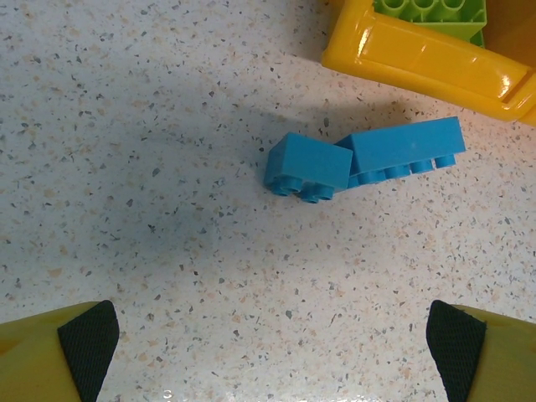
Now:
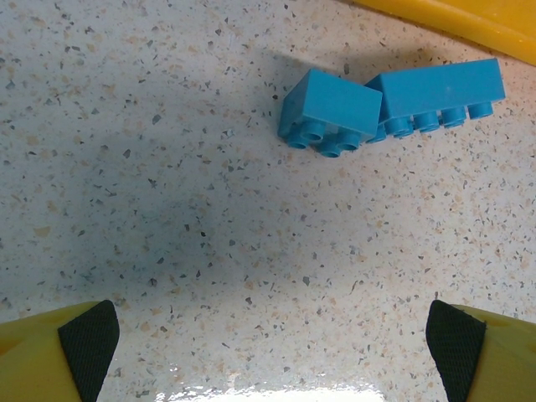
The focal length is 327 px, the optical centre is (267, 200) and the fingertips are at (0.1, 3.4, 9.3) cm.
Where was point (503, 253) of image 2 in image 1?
[475, 287]
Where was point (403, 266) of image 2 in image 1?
[379, 300]
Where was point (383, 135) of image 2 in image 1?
[357, 184]
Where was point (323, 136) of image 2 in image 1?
[301, 188]
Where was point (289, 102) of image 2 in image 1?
[273, 154]
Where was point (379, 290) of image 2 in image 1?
[357, 322]
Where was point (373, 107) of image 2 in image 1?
[344, 165]
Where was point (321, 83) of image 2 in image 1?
[297, 145]
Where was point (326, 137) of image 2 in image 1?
[305, 188]
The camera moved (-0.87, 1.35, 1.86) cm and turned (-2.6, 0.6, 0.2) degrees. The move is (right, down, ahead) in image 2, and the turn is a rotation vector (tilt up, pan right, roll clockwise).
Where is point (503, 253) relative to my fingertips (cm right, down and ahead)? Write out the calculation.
In image 1: (475, 287)
Lens distortion: small
Corrected for the turn = (475, 287) rotated by (2.6, -0.6, -0.2) degrees = (468, 270)
Shift in x = 468 − 503 = -35 px
Pixels from centre = 468 − 267 = 201 px
Depth = (focal length × move right − pixels from centre × move ahead) ÷ shift = (327 × (-0.87) − 201 × 1.86) ÷ (-35) = (-284.49 − 373.86) ÷ (-35) = -658.35 ÷ (-35) = 18.8 cm
Right of the camera = (x − centre x) × depth ÷ focal length = (503 − 267) × 18.8 ÷ 327 = 13.6 cm
Down from the camera = (y − centre y) × depth ÷ focal length = (253 − 200) × 18.8 ÷ 327 = 3.0 cm
From the fingertips = (right, down, depth) − fingertips = (13.6, 3.0, 18.8) − (0.1, 3.4, 9.3) = (13.5, -0.4, 9.5) cm
Between the fingers? no
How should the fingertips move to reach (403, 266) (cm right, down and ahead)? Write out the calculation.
In image 1: (379, 300)
Lens distortion: small
Corrected for the turn = (379, 300) rotated by (2.6, -0.6, -0.2) degrees = (374, 283)
Shift in x = 374 − 403 = -29 px
Pixels from centre = 374 − 267 = 107 px
Depth = (focal length × move right − pixels from centre × move ahead) ÷ shift = (327 × (-0.87) − 107 × 1.86) ÷ (-29) = (-284.49 − 199.02) ÷ (-29) = -483.51 ÷ (-29) = 16.7 cm
Right of the camera = (x − centre x) × depth ÷ focal length = (403 − 267) × 16.7 ÷ 327 = 6.9 cm
Down from the camera = (y − centre y) × depth ÷ focal length = (266 − 200) × 16.7 ÷ 327 = 3.4 cm
From the fingertips = (right, down, depth) − fingertips = (6.9, 3.4, 16.7) − (0.1, 3.4, 9.3) = (6.8, 0.0, 7.4) cm
Between the fingers? no
